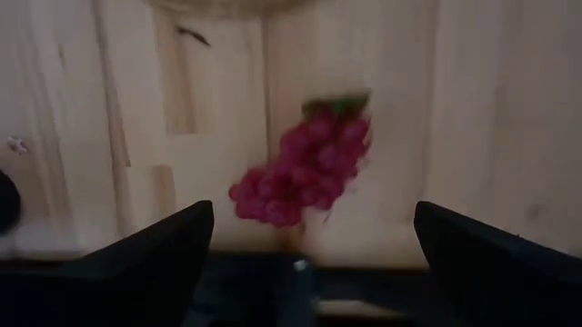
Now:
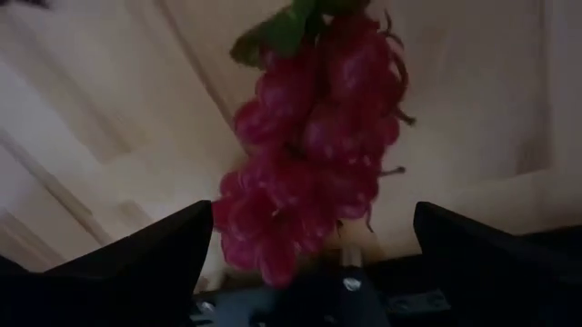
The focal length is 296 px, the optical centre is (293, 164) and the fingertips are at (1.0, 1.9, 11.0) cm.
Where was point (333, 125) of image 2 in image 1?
[333, 153]
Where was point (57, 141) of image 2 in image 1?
[149, 110]
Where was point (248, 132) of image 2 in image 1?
[289, 142]
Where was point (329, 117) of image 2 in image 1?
[333, 149]
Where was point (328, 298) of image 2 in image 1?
[280, 273]
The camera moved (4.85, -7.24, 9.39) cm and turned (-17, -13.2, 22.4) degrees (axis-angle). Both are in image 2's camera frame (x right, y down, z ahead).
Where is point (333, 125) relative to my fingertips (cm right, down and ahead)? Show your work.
Match in image 1: (333, 153)
Lens distortion: small
With the camera's turn undone = (333, 153) rotated by (17, 13.2, -22.4) degrees = (383, 29)
Shift in y = 29 - 125 = -96 px
Pixels from centre = 29 - 164 = -135 px
Depth = (focal length × move down - pixels from centre × move ahead) / shift = (296 × (-7.24) - (-135) × 9.39) / (-96) = (-2143.04 - (-1267.65)) / (-96) = -875.39 / (-96) = 9.1 cm
Right of the camera = (x - centre x) × depth / focal length = (333 - 293) × 9.1 / 296 = 1.2 cm
Down from the camera = (y - centre y) × depth / focal length = (125 - 164) × 9.1 / 296 = -1.2 cm
From the fingertips = (right, down, depth) - fingertips = (1.2, -1.2, 9.1) - (1.0, 1.9, 11.0) = (0.2, -3.1, -1.9) cm
Between the fingers? no
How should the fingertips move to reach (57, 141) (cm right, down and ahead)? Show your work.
Match in image 1: (149, 110)
Lens distortion: small
With the camera's turn undone = (149, 110) rotated by (17, 13.2, -22.4) degrees = (192, 71)
Shift in x = 192 - 57 = 135 px
Pixels from centre = 192 - 293 = -101 px
Depth = (focal length × move right - pixels from centre × move ahead) / shift = (296 × 4.85 - (-101) × 9.39) / 135 = (1435.6 - (-948.39)) / 135 = 2383.99 / 135 = 17.7 cm
Right of the camera ≈ -14.3 cm
Down from the camera ≈ -1.4 cm
From the fingertips = (right, down, depth) - fingertips = (-14.3, -1.4, 17.7) - (1.0, 1.9, 11.0) = (-15.3, -3.3, 6.7) cm
Between the fingers? no
